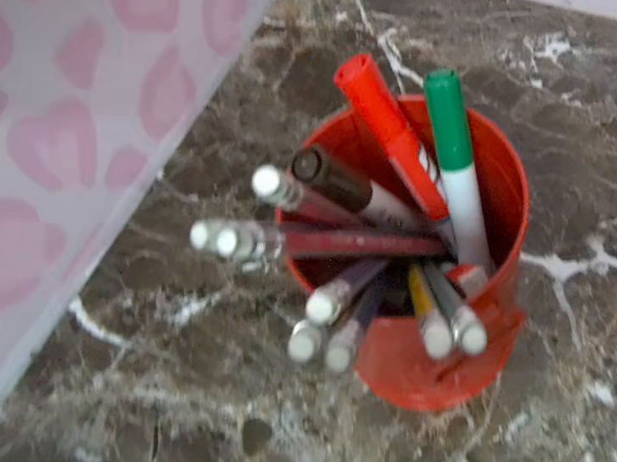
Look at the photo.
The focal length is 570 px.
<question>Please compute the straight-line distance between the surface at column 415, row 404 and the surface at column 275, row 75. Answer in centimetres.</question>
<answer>25</answer>
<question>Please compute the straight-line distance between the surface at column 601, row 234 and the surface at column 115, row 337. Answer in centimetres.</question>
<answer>27</answer>
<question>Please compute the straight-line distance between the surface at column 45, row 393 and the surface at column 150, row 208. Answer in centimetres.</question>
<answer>11</answer>
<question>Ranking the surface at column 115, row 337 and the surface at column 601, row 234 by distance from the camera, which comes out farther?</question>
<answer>surface at column 115, row 337</answer>
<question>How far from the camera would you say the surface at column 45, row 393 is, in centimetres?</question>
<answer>36</answer>
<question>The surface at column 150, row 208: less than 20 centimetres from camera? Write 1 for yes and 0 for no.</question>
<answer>0</answer>
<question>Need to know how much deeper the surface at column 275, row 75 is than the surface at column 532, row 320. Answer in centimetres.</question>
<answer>14</answer>
